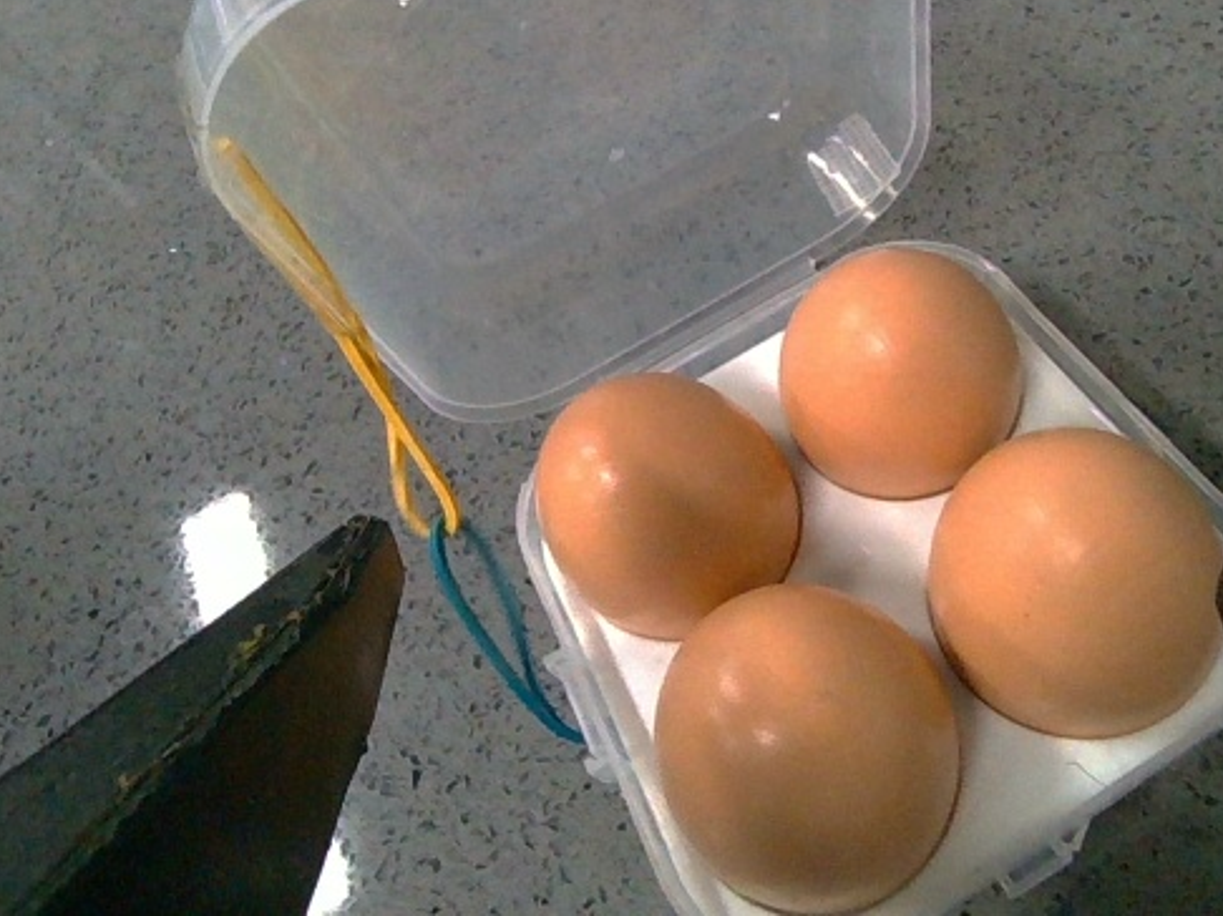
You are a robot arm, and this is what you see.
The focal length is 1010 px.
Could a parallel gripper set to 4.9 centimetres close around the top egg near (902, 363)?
Yes

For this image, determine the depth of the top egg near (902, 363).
15.5 centimetres

